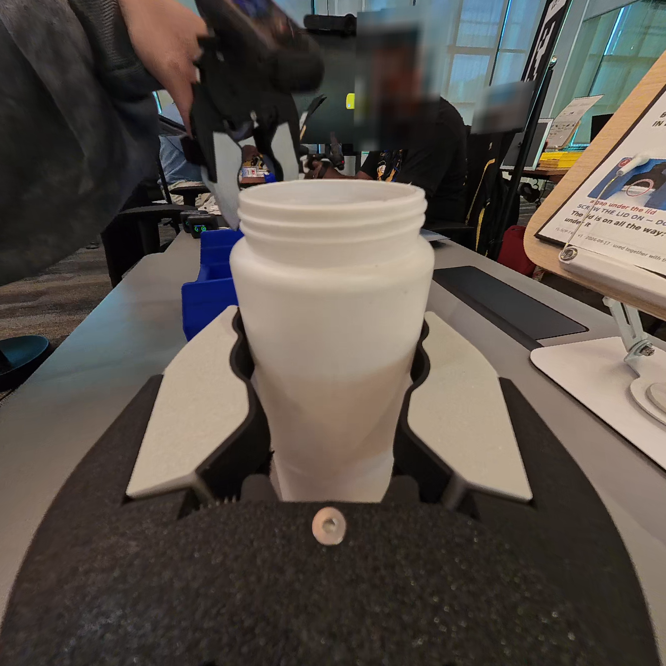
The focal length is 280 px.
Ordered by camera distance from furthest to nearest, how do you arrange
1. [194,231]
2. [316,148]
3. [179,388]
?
[316,148] → [194,231] → [179,388]

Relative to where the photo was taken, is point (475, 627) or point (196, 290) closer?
point (475, 627)

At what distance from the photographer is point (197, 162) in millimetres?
268

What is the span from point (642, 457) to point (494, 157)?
1288 mm

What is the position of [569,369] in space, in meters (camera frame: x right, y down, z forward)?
(0.263, 0.040, 0.310)

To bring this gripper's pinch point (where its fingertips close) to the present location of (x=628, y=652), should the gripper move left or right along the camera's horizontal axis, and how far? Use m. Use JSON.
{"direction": "right", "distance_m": 0.043}

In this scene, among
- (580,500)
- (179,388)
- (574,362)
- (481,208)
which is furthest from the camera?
(481,208)

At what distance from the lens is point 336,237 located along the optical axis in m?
0.070

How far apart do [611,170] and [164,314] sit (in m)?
0.545

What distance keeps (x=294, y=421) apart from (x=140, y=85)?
356 millimetres

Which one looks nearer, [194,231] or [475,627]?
[475,627]

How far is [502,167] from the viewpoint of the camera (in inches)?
78.16

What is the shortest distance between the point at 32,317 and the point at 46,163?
225.7 cm

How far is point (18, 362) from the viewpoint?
128.4cm

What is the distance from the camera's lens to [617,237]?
22.4 centimetres

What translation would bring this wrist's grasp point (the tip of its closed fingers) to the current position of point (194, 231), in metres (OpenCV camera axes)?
(-0.406, -0.285, 0.674)

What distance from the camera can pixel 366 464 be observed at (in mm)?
120

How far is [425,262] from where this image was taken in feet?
0.277

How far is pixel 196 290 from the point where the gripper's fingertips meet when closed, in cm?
19.4

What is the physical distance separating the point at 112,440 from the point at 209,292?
0.239 m

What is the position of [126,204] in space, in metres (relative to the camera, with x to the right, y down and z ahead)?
(-0.759, -0.470, 1.025)

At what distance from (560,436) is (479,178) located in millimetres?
1280

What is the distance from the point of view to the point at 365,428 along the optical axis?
4.26 inches

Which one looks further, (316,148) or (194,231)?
(316,148)

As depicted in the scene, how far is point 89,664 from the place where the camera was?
0.036m

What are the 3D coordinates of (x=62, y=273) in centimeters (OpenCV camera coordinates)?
(-232.5, -51.4, 240.0)

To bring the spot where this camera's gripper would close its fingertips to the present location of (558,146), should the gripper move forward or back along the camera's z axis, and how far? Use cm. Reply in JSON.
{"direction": "forward", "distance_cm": 243.8}
